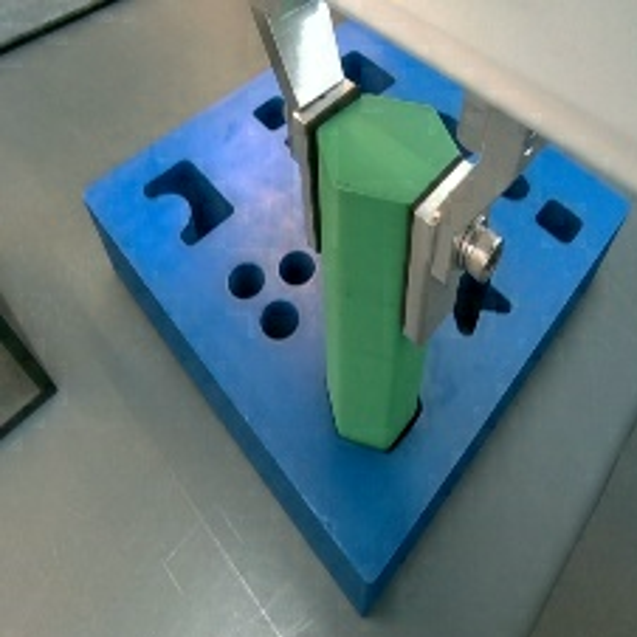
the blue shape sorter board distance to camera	29.1 centimetres
